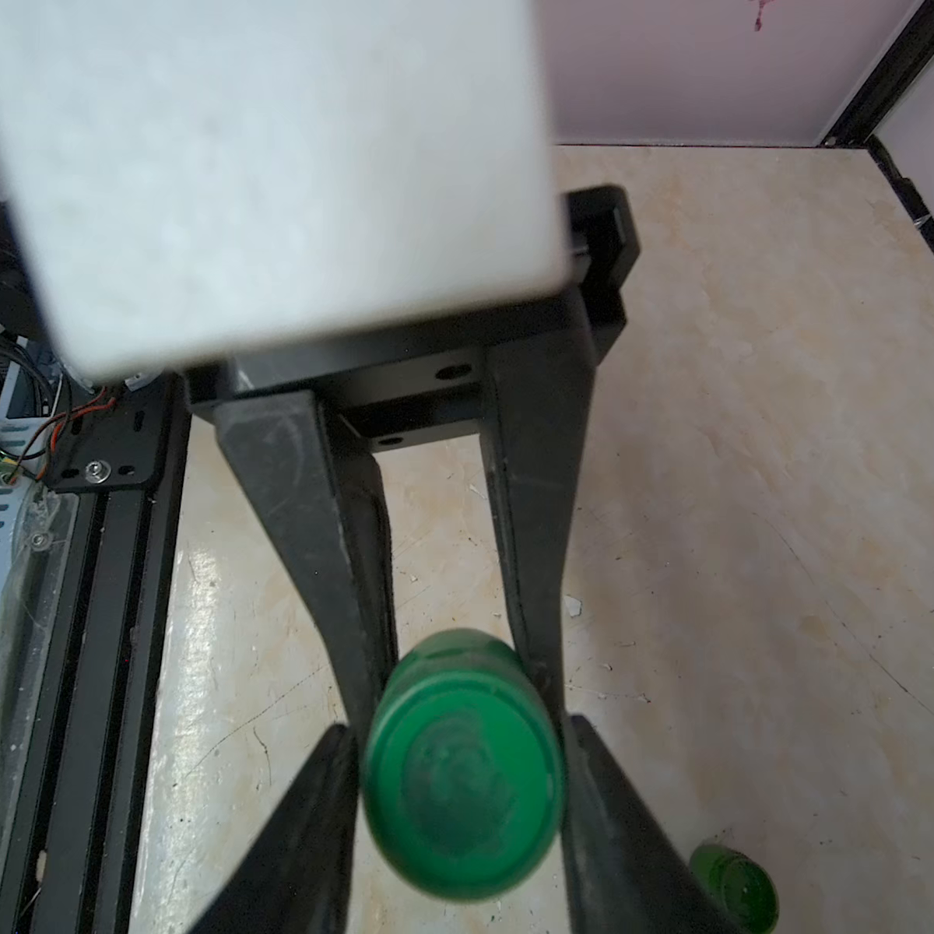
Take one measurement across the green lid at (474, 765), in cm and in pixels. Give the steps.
True size: about 3.1 cm
Endpoints: (363, 765), (561, 765)
Apparent size = 561 - 363 = 198 px
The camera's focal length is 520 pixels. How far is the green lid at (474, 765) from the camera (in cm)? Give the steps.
Distance from the camera = focal length * true size / apparent size = 520 * 3.1 / 198 = 8.1 cm
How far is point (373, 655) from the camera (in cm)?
10.3
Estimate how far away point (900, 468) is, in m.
0.422
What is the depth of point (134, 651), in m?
0.324
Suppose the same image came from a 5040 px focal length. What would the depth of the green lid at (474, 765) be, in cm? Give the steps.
Distance from the camera = focal length * true size / apparent size = 5040 * 3.1 / 198 = 78.9 cm
